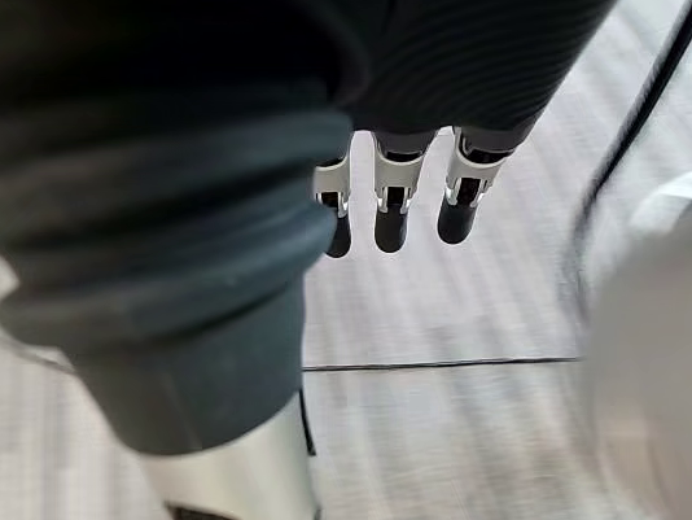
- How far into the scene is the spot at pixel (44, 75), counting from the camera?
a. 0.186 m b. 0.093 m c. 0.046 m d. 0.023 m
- c
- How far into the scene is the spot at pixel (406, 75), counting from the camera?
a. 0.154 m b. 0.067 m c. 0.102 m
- b
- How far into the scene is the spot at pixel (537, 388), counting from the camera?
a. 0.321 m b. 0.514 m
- b
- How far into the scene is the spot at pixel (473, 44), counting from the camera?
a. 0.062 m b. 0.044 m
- a
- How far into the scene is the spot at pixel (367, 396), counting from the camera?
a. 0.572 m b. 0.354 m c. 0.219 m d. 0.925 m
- a
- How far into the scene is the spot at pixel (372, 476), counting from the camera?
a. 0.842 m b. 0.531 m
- b
